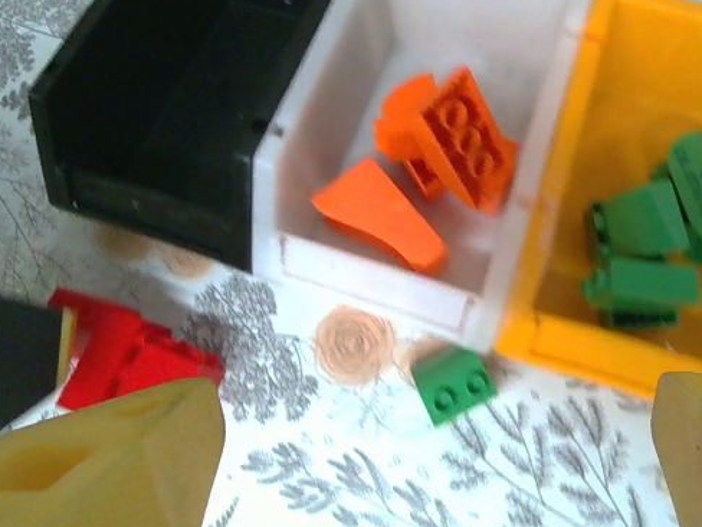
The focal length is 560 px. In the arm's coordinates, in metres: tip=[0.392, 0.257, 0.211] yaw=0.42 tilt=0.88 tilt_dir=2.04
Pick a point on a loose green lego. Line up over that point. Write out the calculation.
Loose green lego: at (452, 385)
Spot straight below the gripper: (458, 435)
Error right in the picture ≈ -0.002 m
Error up in the picture ≈ 0.020 m
Picture right, in the arm's axes = (cos(yaw), sin(yaw)) = (cos(0.42), sin(0.42)) = (0.913, 0.408)
Picture up, in the arm's axes = (-sin(yaw), cos(yaw)) = (-0.408, 0.913)
Move = error right × picture right + error up × picture up = -0.002 × (0.913, 0.408) + 0.020 × (-0.408, 0.913) = (-0.010, 0.017) m
New position = tip + move = (0.392, 0.257) + (-0.010, 0.017) = (0.382, 0.274) m
Distance to move = √((-0.010)² + 0.017²) = 0.01972 m
Lined up already (within 0.02 m)? 0.01972 < 0.02, so yes
